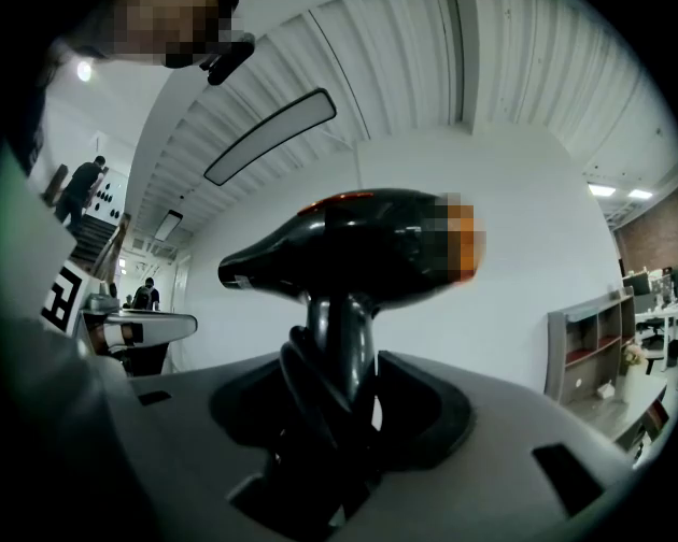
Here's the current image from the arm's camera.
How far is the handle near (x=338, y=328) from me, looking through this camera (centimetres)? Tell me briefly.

Estimated at 8.8 cm.

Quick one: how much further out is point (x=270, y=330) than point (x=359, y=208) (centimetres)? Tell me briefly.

About 101.4 cm further away.

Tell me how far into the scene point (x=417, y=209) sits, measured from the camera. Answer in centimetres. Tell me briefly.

Maybe 9.0 cm.

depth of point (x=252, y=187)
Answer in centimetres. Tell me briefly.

Maybe 163.3 cm.

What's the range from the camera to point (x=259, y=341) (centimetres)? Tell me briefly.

I'd estimate 112.6 cm.

